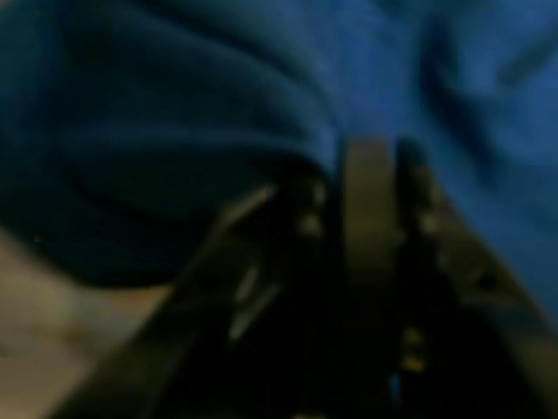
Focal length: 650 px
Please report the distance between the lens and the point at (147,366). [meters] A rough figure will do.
0.07 m
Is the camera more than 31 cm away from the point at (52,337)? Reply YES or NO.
NO
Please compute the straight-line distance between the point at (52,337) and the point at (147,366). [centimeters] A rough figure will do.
13 cm
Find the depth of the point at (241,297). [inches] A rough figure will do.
3 in
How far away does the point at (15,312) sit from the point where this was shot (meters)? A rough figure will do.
0.20 m
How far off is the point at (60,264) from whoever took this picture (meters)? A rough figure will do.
0.19 m
